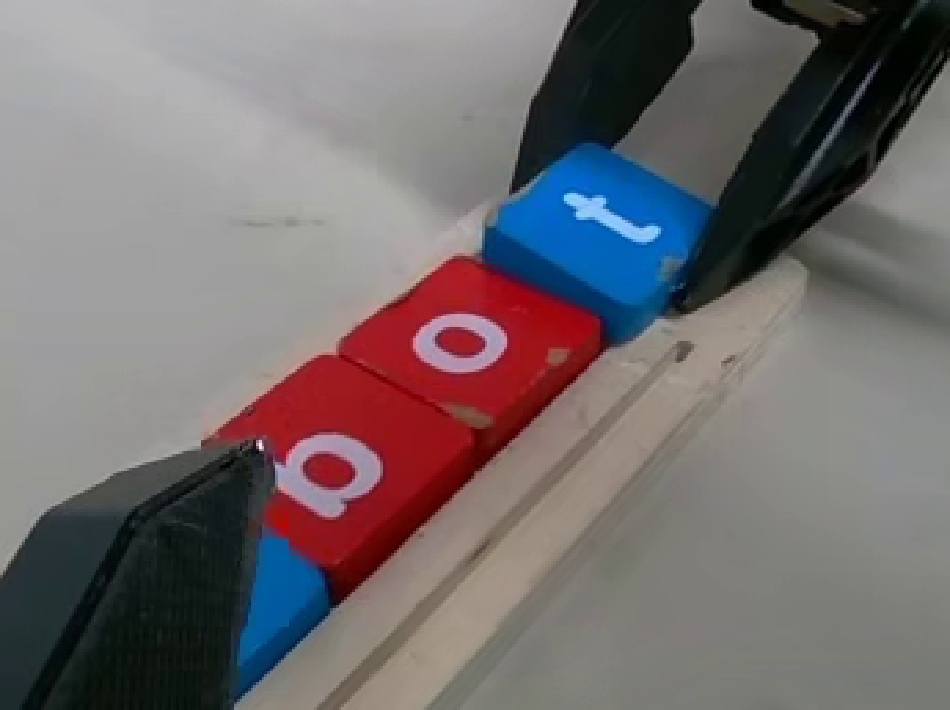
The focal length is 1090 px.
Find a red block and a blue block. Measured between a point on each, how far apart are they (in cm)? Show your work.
Red block: at (477, 339), depth ≈ 17.4 cm
Blue block: at (604, 235), depth ≈ 18.6 cm
Gap in the image plane ≈ 2.8 cm
Depth gap = 18.6 − 17.4 = 1.2 cm
Total distance = √(gap in the image plane² + depth gap²) = √(2.8² + 1.2²) = 3.0 cm
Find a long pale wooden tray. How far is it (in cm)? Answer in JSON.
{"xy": [362, 694], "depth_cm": 13.6}
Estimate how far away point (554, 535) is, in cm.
15.6
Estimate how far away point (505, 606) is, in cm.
14.7
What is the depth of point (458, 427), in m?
0.159
